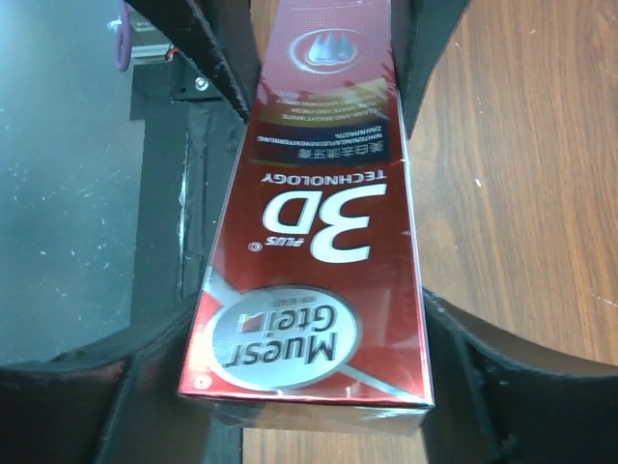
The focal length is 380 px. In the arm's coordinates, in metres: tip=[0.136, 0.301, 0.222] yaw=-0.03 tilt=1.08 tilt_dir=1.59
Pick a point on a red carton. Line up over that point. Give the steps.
Red carton: at (310, 319)
Spot straight below the gripper: (313, 283)
Gap right in the image ≈ 0.004 m
Gap up in the image ≈ -0.013 m
Image right, in the arm's axes = (cos(yaw), sin(yaw)) = (cos(-0.03), sin(-0.03)) = (1.000, -0.030)
Image up, in the arm's axes = (-sin(yaw), cos(yaw)) = (0.030, 1.000)
Move = gap right * image right + gap up * image up = 0.004 * (1.000, -0.030) + (-0.013) * (0.030, 1.000) = (0.004, -0.013) m
Goal = tip + move = (0.136, 0.301) + (0.004, -0.013) = (0.140, 0.288) m
Length of the move = sqrt(0.004^2 + (-0.013)^2) = 0.014 m
Lined up already (within 0.02 m)? 0.014 < 0.02, so yes
